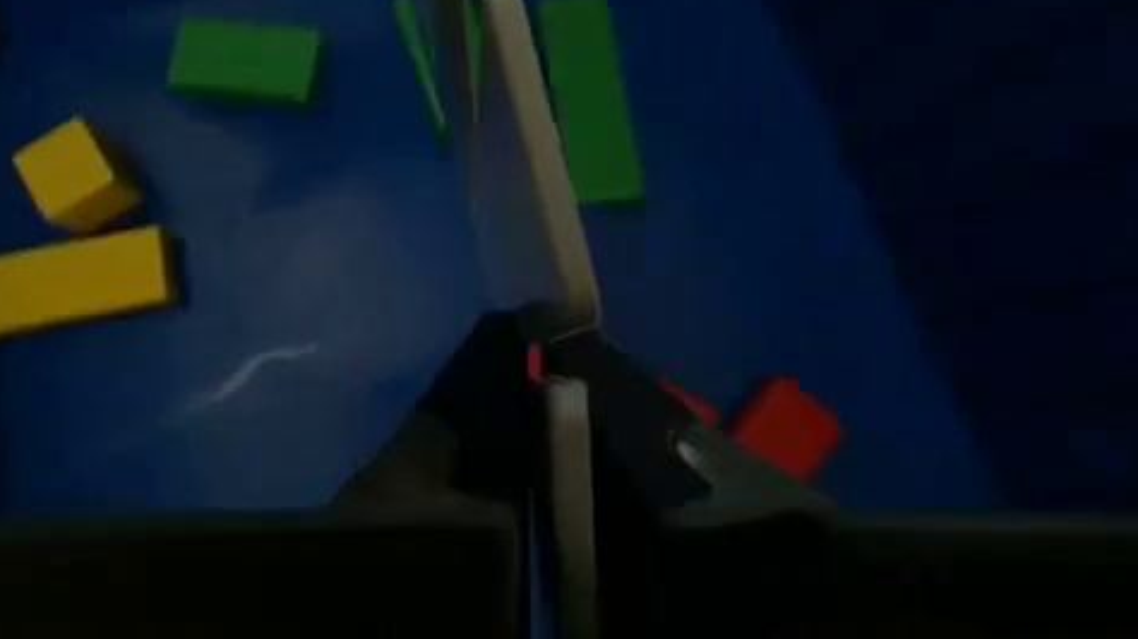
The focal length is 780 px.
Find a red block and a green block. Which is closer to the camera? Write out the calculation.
Red block: at (786, 428), depth ≈ 28.6 cm
Green block: at (575, 13), depth ≈ 33.7 cm
Comparison: 28.6 < 33.7
Closer: red block
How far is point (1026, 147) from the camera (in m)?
0.233
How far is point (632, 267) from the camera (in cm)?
32.2
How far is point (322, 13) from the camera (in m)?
0.354
